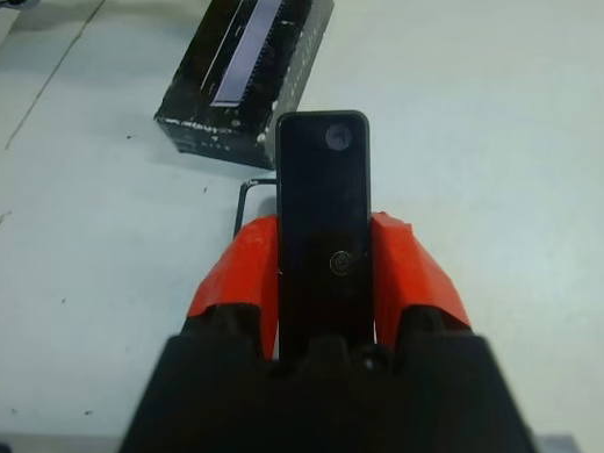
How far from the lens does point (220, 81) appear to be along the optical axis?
0.165 metres

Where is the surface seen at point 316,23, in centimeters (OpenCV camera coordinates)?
(0.8, -10.4, 18.7)

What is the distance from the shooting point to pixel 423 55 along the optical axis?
0.622ft

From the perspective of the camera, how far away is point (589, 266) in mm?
136

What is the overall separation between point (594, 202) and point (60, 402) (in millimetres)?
244

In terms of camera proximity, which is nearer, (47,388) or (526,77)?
(47,388)

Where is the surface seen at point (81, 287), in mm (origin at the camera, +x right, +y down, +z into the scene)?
(-100, 28, 162)

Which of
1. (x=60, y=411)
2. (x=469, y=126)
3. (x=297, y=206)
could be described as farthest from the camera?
(x=469, y=126)

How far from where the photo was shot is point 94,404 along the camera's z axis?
0.462 feet

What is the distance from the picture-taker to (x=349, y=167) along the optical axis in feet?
0.359

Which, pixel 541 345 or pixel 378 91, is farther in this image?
pixel 378 91

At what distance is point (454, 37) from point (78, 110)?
21.0 cm

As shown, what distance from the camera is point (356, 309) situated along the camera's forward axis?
0.344ft

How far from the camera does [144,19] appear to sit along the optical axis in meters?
0.227

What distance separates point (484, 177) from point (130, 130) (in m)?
0.181

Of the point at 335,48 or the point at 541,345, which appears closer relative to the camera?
the point at 541,345

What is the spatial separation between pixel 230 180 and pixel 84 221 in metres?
0.074

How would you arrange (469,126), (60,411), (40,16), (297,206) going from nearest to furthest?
1. (297,206)
2. (60,411)
3. (469,126)
4. (40,16)

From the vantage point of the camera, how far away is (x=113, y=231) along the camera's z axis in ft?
0.562

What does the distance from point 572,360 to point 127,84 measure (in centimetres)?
25.5

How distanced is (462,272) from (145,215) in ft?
0.487

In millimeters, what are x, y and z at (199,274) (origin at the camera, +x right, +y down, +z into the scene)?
(-46, 22, 157)

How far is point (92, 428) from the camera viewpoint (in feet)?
0.452
